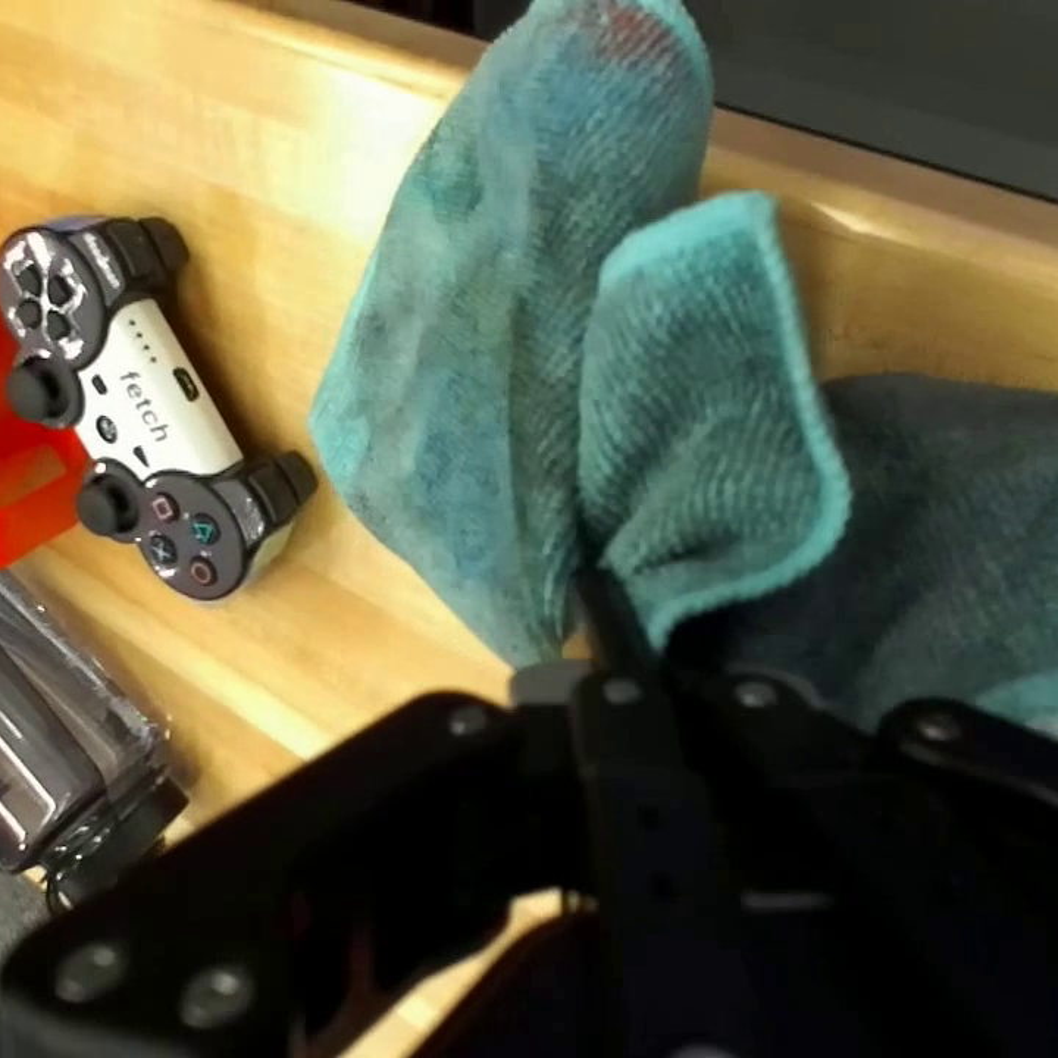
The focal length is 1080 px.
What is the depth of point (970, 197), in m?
0.233
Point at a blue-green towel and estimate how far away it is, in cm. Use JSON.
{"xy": [804, 545], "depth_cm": 14.4}
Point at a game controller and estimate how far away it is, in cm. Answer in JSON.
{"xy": [196, 501], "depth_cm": 35.3}
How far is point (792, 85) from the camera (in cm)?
113.8
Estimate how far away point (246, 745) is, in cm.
48.8
